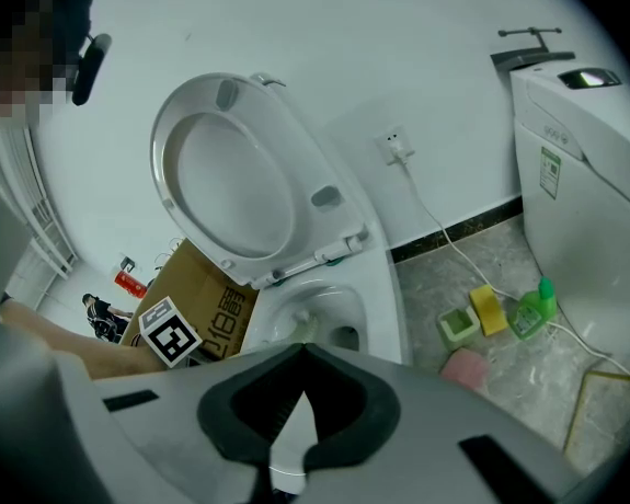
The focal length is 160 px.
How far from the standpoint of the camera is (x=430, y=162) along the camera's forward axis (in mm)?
378

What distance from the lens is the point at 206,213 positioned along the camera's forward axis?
0.995 feet

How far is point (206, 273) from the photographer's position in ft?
1.430

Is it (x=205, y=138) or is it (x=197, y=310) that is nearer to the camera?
(x=205, y=138)

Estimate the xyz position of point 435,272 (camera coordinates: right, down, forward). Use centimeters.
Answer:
(44.0, 7.1, 53.1)

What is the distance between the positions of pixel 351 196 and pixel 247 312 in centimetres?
46.7

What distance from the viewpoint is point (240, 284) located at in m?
0.412

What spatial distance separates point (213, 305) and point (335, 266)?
369 millimetres

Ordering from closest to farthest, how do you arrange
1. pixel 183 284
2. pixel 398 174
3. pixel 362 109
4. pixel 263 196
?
1. pixel 263 196
2. pixel 362 109
3. pixel 183 284
4. pixel 398 174

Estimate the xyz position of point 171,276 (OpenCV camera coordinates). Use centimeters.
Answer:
(-37.5, 6.2, 34.7)

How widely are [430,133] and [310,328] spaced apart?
0.593m

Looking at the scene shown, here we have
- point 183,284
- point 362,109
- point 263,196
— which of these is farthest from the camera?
point 183,284

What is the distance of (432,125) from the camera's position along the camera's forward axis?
0.311 m

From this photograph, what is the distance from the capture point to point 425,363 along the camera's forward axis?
14.91 inches

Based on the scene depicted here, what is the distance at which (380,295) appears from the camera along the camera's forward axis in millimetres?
223

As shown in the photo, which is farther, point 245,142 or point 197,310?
point 197,310

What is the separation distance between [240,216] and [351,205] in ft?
0.673

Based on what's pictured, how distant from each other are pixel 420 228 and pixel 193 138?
66.1cm

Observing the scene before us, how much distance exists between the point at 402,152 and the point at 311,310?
471 mm

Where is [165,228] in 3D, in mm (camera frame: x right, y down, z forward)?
(-734, -123, 646)

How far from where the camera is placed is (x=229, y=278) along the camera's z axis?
48.8cm

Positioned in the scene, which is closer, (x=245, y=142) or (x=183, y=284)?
(x=245, y=142)

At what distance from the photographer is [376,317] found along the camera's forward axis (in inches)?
8.14
